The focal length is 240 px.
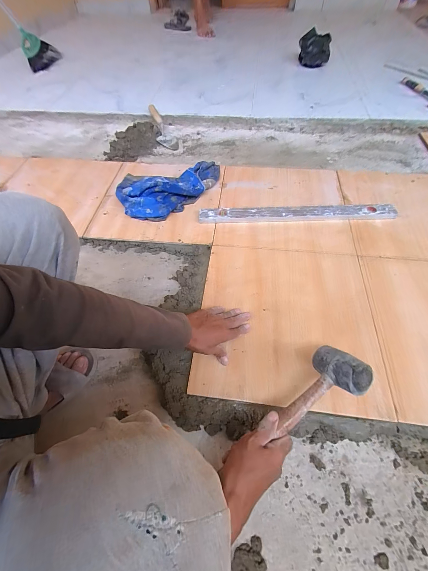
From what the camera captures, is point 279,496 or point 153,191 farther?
point 153,191

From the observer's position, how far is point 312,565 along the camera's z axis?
373 millimetres

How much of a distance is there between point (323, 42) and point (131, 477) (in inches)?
73.57

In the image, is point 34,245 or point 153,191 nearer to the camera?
point 34,245

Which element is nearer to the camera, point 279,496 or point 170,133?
point 279,496

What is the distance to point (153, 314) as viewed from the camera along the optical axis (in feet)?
1.264

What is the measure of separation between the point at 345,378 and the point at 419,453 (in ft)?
0.796

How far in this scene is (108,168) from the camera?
905 mm

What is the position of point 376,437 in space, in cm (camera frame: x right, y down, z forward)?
(31.1, 29.1, 46.1)

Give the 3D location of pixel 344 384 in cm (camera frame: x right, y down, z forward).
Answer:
(21.2, 16.2, 39.0)

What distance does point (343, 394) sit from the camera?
0.469 metres

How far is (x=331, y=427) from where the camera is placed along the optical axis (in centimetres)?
45.0

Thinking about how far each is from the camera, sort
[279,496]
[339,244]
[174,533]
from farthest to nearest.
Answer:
[339,244], [279,496], [174,533]

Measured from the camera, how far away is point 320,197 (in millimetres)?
783

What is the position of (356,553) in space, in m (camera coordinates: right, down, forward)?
(0.225, 0.423, 0.379)

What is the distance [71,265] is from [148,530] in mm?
359

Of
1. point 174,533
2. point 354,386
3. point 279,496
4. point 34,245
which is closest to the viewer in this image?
point 174,533

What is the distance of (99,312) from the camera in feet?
1.044

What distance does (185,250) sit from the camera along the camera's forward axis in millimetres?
705

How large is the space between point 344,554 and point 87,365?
1.853 ft

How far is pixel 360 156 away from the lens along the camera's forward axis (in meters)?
0.951

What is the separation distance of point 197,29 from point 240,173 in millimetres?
1676

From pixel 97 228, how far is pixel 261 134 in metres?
0.833
